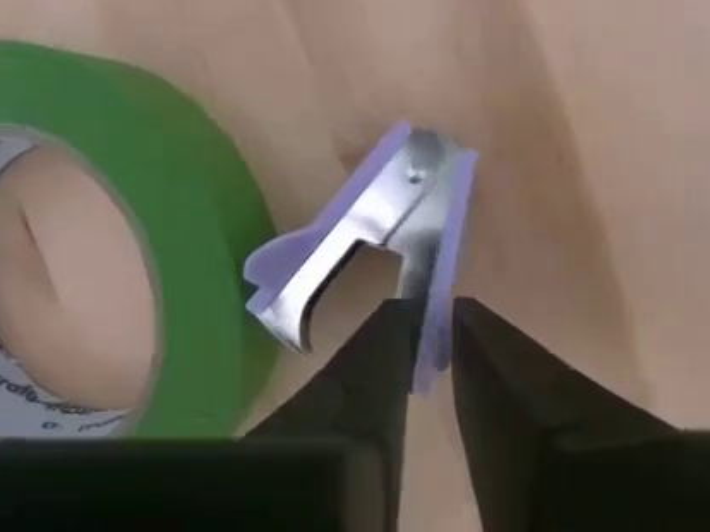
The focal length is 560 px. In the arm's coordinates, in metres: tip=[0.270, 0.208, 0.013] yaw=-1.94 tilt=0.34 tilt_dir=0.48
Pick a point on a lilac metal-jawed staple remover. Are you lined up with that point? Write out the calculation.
Lilac metal-jawed staple remover: pixel (379, 232)
Where the gripper would land: (446, 294)
Offset right in the image ≈ -0.012 m
Offset up in the image ≈ 0.016 m
Image right, in the arm's axes = (cos(yaw), sin(yaw)) = (cos(-1.94), sin(-1.94)) = (-0.361, -0.933)
Image up, in the arm's axes = (-sin(yaw), cos(yaw)) = (0.933, -0.361)
Move = offset right × image right + offset up × image up = -0.012 × (-0.361, -0.933) + 0.016 × (0.933, -0.361) = (0.019, 0.005) m
Goal = tip + move = (0.270, 0.208) + (0.019, 0.005) = (0.289, 0.213) m
Distance to move = √(0.019² + 0.005²) = 0.01965 m
Lined up (within 0.02 m)? 0.01965 < 0.02, so yes
